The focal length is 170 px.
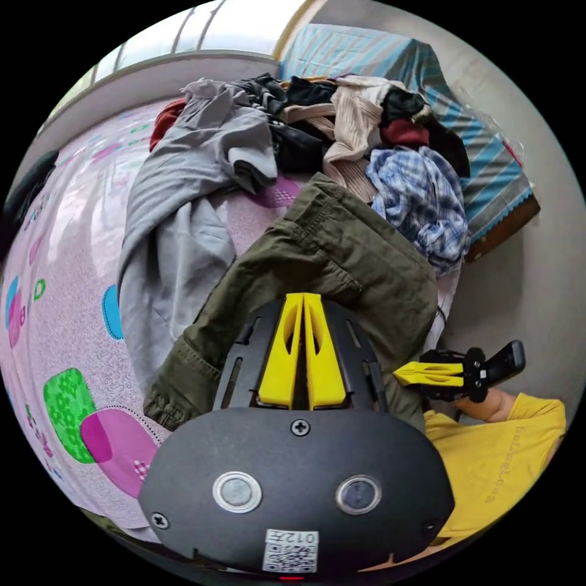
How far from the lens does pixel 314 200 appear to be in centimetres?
20.0

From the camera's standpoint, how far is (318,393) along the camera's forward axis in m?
0.063

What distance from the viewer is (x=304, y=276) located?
0.185 meters

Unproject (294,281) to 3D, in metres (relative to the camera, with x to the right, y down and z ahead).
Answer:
(-0.001, -0.018, 0.181)

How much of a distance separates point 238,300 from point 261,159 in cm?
28.5

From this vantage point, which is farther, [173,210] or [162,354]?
[173,210]

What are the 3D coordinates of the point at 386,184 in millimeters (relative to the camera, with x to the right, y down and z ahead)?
(218, -274, 325)

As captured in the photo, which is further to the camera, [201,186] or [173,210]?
[201,186]

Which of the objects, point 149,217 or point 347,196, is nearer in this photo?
point 149,217

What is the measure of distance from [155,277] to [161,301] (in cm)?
3.0

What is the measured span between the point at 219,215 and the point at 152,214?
112 millimetres

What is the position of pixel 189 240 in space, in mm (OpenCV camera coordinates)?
(-119, -66, 167)

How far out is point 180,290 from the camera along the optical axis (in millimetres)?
154

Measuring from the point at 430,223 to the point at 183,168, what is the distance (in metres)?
0.545

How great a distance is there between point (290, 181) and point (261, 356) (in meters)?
0.401

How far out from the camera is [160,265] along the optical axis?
0.161 m

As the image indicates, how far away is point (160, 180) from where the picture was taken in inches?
6.99

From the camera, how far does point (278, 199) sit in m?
0.306

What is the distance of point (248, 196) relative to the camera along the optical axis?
0.282 m

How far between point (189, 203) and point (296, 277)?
0.186 m

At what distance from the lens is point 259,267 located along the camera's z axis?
0.161 meters

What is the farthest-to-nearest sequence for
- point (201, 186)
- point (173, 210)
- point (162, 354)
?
point (201, 186) > point (173, 210) > point (162, 354)

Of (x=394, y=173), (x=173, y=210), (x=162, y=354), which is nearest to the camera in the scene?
(x=162, y=354)
